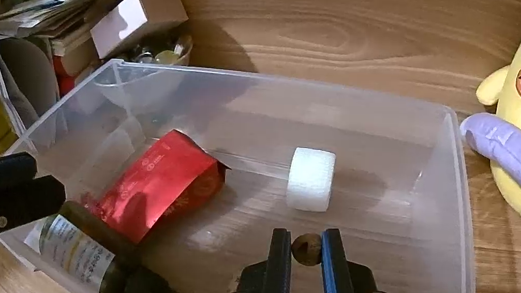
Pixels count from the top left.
| required jaw opening for the white foam roll | 26mm |
| the white foam roll observed depth | 186mm |
| object length the white foam roll | 38mm |
